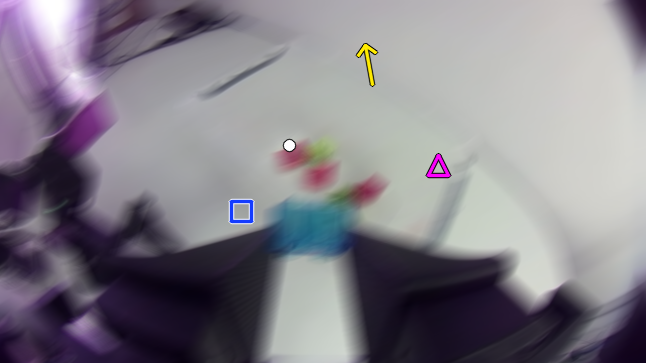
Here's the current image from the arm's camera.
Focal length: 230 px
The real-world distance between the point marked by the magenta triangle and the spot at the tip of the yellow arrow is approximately 38.6 centimetres.
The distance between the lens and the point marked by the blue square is 33.7 centimetres.
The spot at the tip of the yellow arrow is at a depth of 49.8 centimetres.
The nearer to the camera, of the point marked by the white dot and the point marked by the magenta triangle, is the point marked by the magenta triangle.
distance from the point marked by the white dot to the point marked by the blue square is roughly 14.6 centimetres
